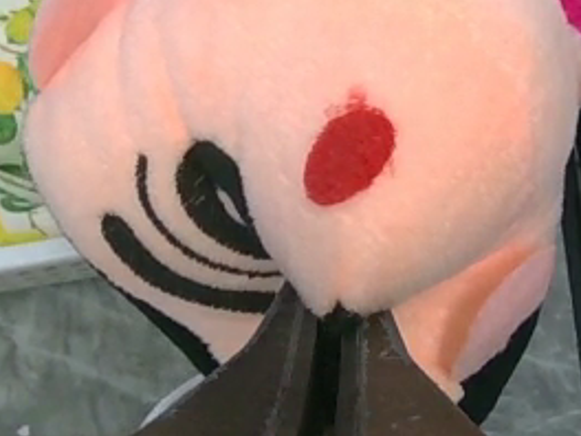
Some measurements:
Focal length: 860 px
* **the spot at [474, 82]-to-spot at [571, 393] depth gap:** 10.4 inches
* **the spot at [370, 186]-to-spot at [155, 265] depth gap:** 1.3 inches
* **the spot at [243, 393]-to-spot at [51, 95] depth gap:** 2.3 inches
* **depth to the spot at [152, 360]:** 16.1 inches
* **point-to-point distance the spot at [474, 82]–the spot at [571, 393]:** 11.8 inches
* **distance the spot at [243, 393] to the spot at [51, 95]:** 3.2 inches
